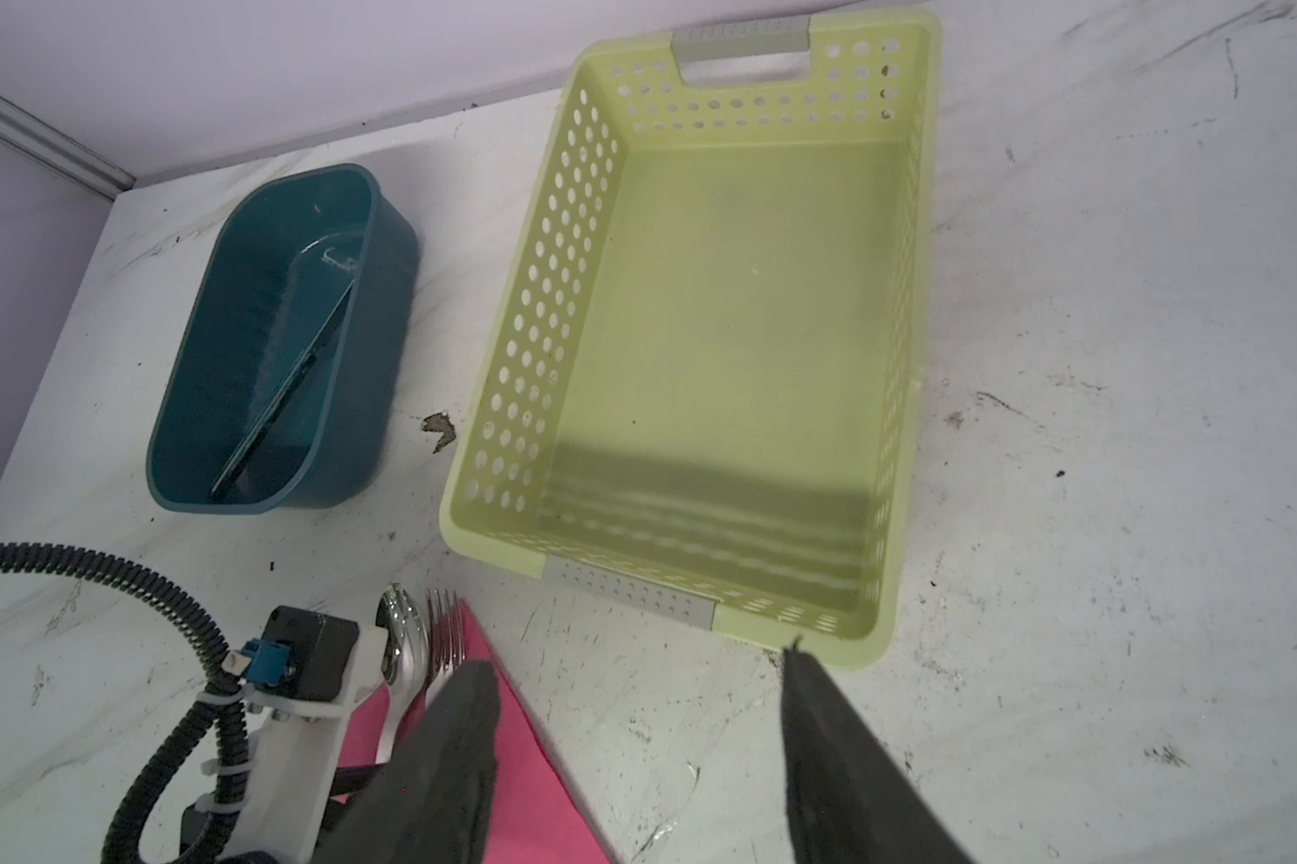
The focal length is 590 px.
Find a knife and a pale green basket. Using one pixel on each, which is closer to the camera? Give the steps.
Knife: pixel (291, 387), depth ~ 46.6 cm
Pale green basket: pixel (527, 332), depth ~ 34.3 cm
Compare the depths: 34.3 < 46.6
Closer: pale green basket
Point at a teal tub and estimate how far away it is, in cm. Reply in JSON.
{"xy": [363, 422], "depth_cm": 40.7}
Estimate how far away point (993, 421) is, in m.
0.299
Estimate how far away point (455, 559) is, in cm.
37.8
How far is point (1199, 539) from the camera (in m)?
0.256
